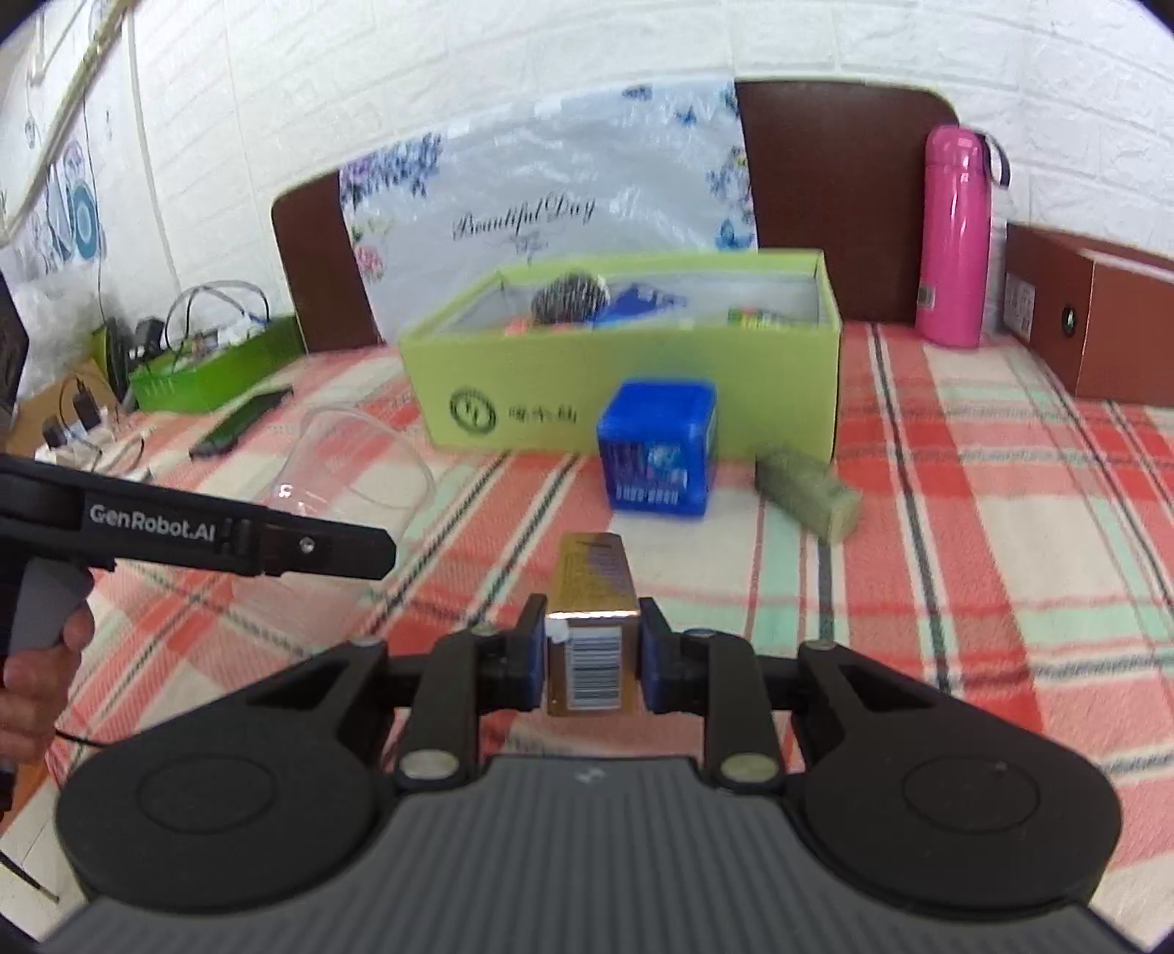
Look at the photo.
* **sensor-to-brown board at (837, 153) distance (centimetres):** 39.8
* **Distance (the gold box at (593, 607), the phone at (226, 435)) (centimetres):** 55.2
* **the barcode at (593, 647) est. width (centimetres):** 1.3
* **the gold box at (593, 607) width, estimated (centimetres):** 2.1
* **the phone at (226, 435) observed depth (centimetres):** 50.0
